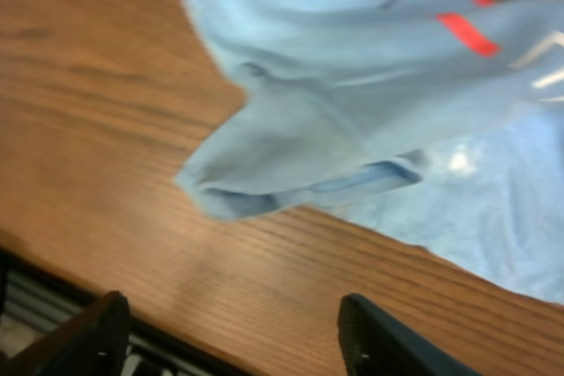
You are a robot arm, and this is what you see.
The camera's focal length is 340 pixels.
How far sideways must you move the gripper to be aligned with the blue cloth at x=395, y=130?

right: 3.8 in

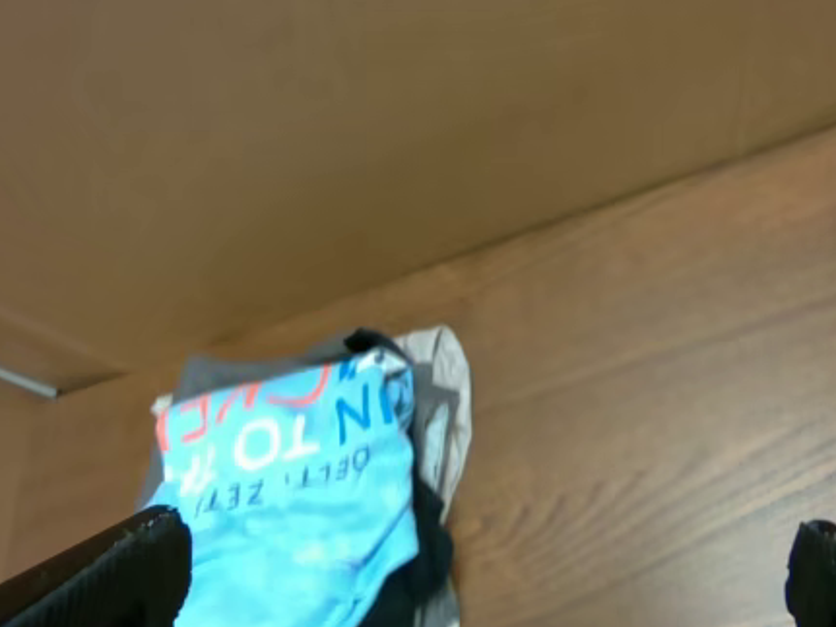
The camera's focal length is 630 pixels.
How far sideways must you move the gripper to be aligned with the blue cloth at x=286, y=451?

left: 5.6 in

